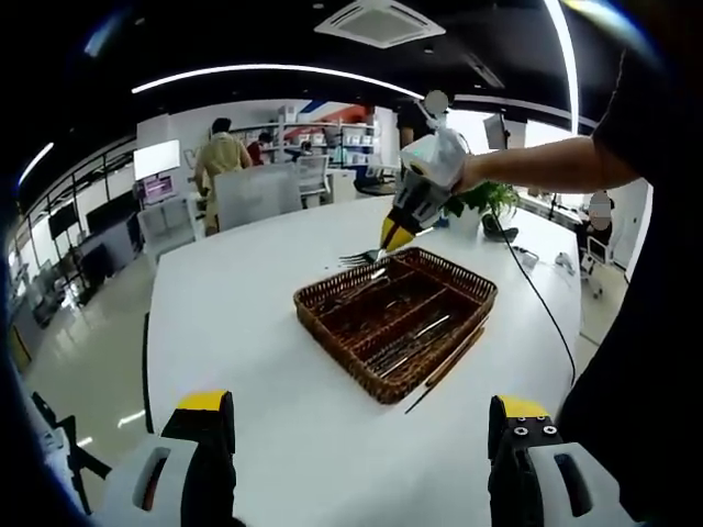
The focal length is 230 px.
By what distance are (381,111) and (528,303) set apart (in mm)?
6045

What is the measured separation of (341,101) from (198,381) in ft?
18.318

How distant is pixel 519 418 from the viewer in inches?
2.54

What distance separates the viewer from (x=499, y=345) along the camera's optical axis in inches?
14.52

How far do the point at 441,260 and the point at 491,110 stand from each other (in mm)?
5570

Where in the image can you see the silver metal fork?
(357,259)

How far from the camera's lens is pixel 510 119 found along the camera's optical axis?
3416 millimetres

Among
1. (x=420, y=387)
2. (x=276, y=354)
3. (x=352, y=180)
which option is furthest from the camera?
(x=352, y=180)

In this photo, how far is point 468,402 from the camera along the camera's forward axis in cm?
27.7

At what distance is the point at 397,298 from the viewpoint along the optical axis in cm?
47.0

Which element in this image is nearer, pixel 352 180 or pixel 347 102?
pixel 352 180

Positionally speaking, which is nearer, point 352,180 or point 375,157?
point 352,180

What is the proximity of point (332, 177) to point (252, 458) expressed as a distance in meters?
3.117

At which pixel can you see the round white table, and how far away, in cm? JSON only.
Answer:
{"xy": [231, 318], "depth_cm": 39.4}

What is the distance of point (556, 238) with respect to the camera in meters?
1.013

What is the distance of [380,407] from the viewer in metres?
0.275

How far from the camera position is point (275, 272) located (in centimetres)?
55.7

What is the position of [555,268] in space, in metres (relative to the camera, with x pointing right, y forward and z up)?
(0.725, 0.660, 0.061)

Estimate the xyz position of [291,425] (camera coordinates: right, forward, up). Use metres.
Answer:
(-0.091, 0.242, -0.177)
